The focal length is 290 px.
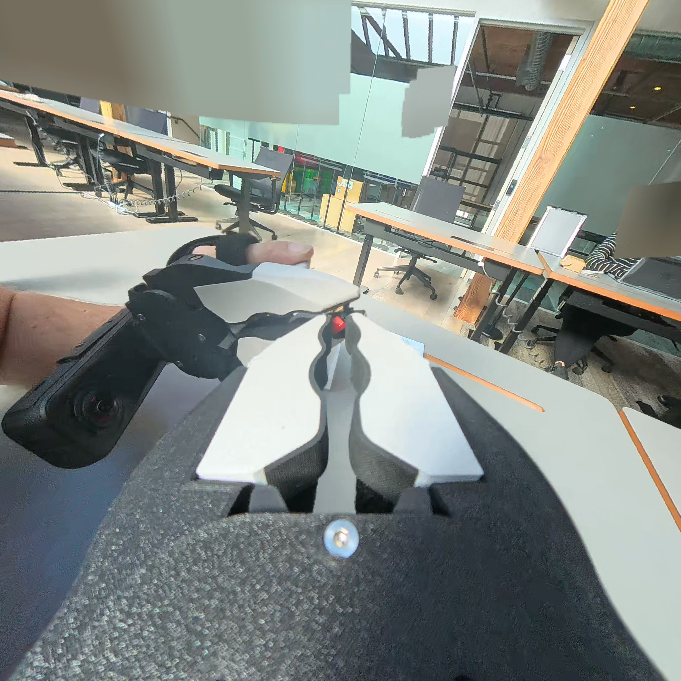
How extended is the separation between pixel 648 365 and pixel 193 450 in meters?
4.09

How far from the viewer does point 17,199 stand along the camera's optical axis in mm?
2688

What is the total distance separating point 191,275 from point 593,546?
490mm

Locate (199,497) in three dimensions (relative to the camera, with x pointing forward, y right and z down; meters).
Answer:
(0.058, -0.029, 0.032)

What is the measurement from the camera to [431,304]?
2795 millimetres

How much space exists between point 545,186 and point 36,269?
8.691ft

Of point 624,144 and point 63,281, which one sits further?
point 624,144

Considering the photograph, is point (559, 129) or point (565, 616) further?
point (559, 129)

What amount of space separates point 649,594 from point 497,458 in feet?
1.43

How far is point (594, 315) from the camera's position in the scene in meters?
2.00

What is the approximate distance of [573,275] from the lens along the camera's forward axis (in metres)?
1.54

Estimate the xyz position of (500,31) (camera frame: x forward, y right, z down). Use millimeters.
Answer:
(2826, 1584, -3054)

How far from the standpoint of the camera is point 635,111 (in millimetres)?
2635

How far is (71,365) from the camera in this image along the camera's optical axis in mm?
150

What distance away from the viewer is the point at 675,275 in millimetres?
1551

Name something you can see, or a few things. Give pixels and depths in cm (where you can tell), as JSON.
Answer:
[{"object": "office desks", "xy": [442, 228]}, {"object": "grey table", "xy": [552, 460], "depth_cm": 42.4}]

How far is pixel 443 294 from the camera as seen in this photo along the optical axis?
10.371ft

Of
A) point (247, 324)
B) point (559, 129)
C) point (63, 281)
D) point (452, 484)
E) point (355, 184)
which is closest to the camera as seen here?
point (452, 484)
